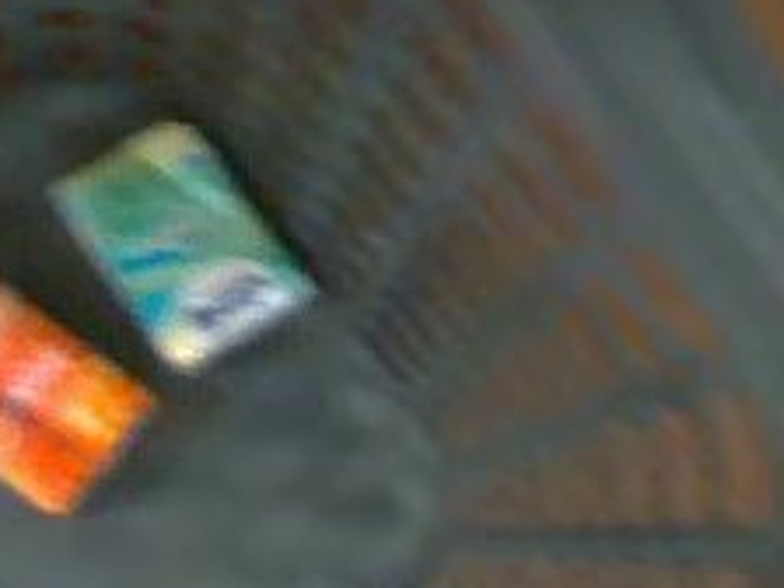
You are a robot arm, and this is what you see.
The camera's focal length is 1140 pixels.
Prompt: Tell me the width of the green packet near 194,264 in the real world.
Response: To grasp the green packet near 194,264, the gripper must open about 2.1 in.

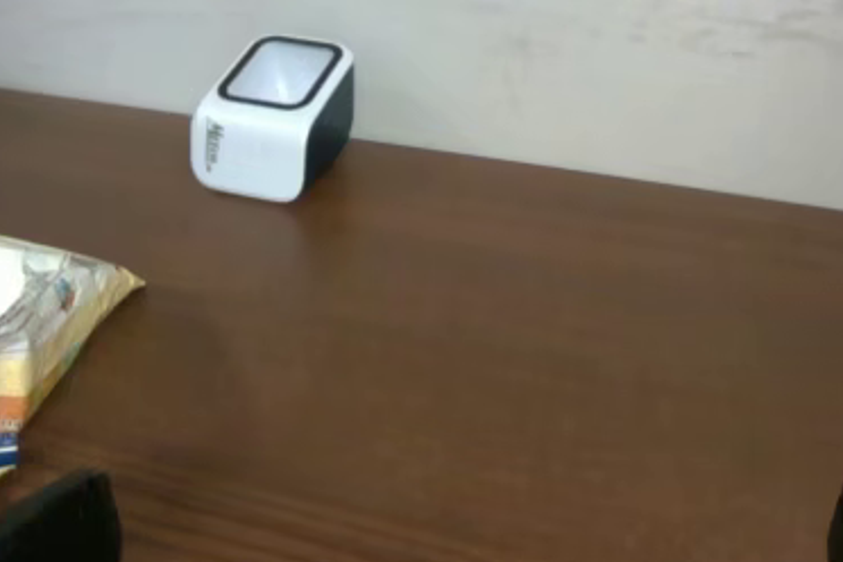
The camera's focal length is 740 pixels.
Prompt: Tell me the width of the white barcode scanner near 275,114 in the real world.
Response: To grasp the white barcode scanner near 275,114, the gripper must open about 4.7 in.

